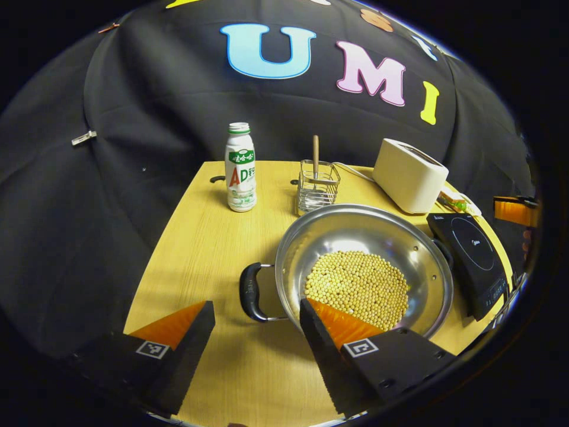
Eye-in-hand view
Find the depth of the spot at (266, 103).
Judging by eye, the spot at (266, 103) is 538 mm from the camera.

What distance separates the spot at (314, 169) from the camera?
The camera depth at the spot at (314, 169) is 408 mm.

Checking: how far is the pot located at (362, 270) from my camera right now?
The pot located at (362, 270) has a depth from the camera of 279 mm.

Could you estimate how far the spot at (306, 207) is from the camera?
The camera depth at the spot at (306, 207) is 384 mm.

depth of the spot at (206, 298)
Seen from the camera, the spot at (206, 298) lies at a depth of 221 mm.

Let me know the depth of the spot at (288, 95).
Along the camera's viewing axis, the spot at (288, 95) is 530 mm out.

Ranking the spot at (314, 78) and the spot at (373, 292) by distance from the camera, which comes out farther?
Seen from the camera, of the spot at (314, 78) and the spot at (373, 292) the further one is the spot at (314, 78).

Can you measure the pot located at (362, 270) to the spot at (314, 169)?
The distance separating the pot located at (362, 270) and the spot at (314, 169) is roughly 256 mm.

